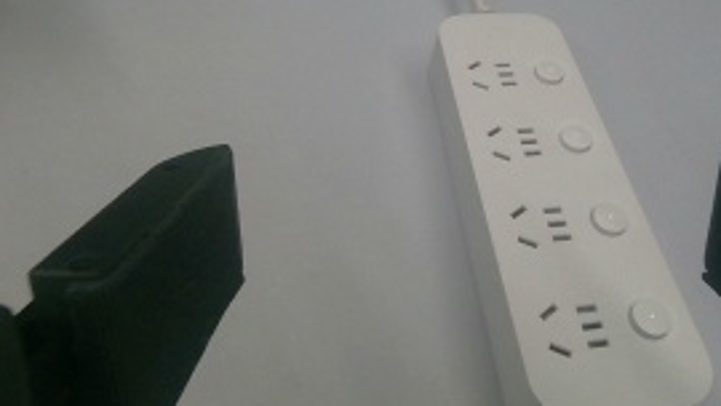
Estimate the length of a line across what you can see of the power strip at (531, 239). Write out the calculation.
Actual size ~ 7.0 cm
Endpoints: (472, 254), (641, 213)
Apparent size = sqrt((641 - 472)**2 + (254 - 213)**2) = 174 px
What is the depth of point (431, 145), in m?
0.289
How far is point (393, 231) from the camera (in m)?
0.255
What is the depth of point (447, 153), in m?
0.282
